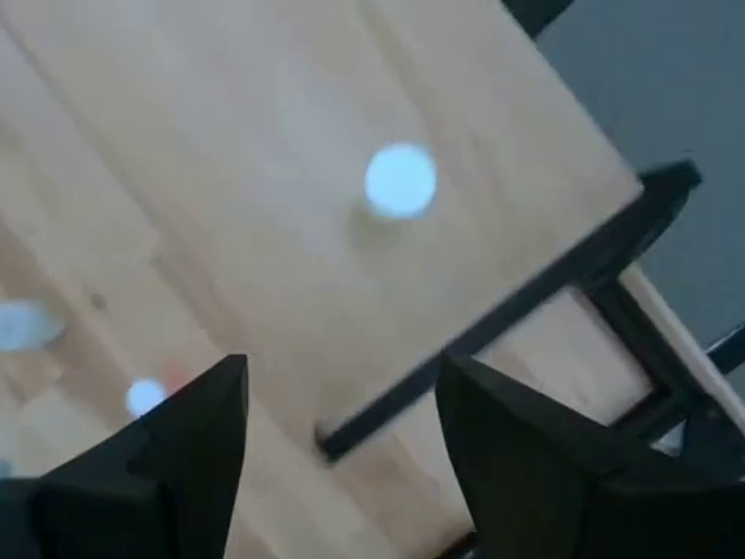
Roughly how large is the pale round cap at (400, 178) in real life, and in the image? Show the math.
Actual span ~ 2.7 cm
Edge pixels: (400, 143), (400, 217)
Span in pixels = 217 - 143 = 74 px
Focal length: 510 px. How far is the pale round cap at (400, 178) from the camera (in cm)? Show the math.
Distance from the camera = focal length * actual span / span in pixels = 510 * 2.7 / 74 = 18.6 cm
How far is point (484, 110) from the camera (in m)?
0.24
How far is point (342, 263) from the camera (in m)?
0.25
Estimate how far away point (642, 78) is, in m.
1.12
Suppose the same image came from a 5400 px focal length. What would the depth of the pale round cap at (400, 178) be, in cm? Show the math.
Distance from the camera = focal length * actual span / span in pixels = 5400 * 2.7 / 74 = 197.0 cm
